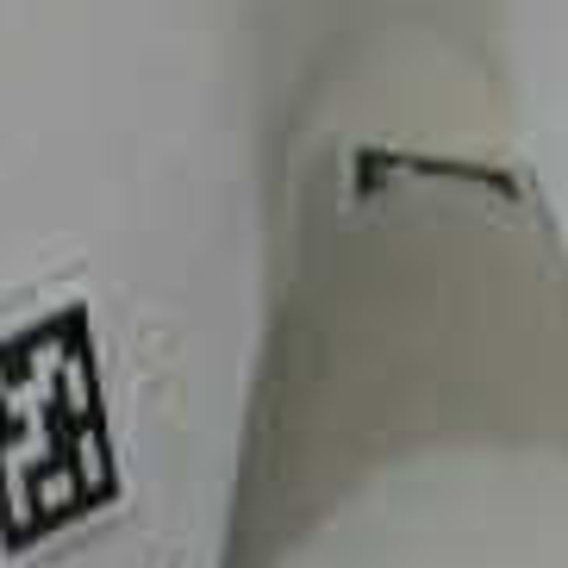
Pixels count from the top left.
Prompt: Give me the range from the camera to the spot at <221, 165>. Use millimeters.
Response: 166

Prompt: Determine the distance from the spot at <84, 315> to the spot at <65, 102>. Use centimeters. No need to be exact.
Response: 2

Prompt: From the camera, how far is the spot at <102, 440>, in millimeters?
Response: 174

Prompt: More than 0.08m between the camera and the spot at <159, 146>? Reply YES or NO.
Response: YES

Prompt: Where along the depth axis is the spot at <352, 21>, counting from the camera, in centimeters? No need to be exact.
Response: 16

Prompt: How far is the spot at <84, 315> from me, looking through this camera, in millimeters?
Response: 171

